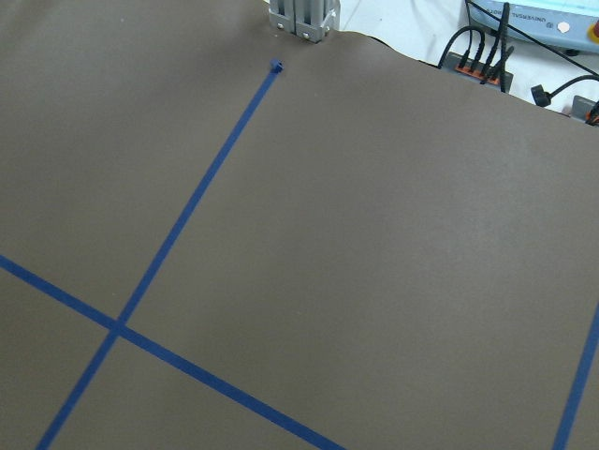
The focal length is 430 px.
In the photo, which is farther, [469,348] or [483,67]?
[483,67]

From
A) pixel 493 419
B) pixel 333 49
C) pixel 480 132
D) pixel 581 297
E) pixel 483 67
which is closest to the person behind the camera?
pixel 493 419

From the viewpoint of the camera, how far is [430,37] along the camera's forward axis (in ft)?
2.038

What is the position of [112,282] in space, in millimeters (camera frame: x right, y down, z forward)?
(-182, 57, 420)

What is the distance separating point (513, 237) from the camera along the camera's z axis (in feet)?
1.379

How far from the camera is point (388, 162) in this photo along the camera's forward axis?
1.481ft

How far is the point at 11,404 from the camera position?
386mm

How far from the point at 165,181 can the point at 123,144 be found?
6.8cm

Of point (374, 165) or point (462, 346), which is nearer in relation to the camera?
point (462, 346)

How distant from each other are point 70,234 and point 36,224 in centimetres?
3.9

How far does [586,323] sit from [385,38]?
0.449m

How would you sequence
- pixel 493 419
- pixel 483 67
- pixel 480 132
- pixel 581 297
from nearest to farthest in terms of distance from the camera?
1. pixel 493 419
2. pixel 581 297
3. pixel 480 132
4. pixel 483 67

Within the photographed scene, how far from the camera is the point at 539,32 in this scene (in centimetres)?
58.9

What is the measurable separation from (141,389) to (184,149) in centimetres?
24.2

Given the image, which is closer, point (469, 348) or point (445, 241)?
point (469, 348)

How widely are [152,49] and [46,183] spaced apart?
0.196 m

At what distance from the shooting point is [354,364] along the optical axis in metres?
0.387

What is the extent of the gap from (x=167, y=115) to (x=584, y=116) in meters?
0.500

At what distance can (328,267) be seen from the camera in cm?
41.7

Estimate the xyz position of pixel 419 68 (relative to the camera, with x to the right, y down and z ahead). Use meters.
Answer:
(0.134, -0.174, 0.488)

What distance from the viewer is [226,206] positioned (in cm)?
44.2

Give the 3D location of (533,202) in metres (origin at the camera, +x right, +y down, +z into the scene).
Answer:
(0.232, -0.022, 0.432)

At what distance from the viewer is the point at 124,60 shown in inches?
19.99
